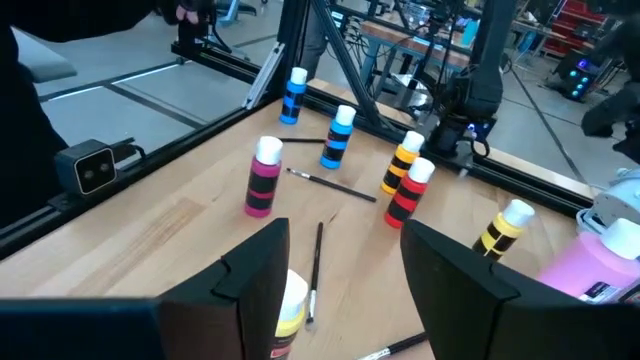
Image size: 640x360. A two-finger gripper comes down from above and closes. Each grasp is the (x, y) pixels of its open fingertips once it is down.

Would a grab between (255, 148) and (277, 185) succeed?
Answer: Yes

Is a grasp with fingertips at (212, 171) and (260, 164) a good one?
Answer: No

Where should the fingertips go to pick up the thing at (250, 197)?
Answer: [[242, 162], [289, 170]]

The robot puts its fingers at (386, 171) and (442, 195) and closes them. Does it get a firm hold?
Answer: Yes

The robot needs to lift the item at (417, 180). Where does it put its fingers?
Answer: [[395, 174], [433, 192]]

